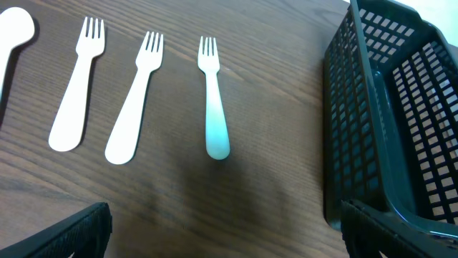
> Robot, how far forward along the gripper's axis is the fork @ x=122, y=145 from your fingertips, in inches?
About 4.0 inches.
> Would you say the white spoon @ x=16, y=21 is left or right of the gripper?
Left.
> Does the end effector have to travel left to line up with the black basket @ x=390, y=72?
Nope.
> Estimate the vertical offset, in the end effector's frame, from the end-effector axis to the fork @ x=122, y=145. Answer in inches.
Down 1.1 inches.
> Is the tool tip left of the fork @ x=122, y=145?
Nope.
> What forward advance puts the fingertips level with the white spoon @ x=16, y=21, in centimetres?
About 18.8 centimetres.
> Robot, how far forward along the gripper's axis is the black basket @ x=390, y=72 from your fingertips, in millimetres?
About 274 millimetres.
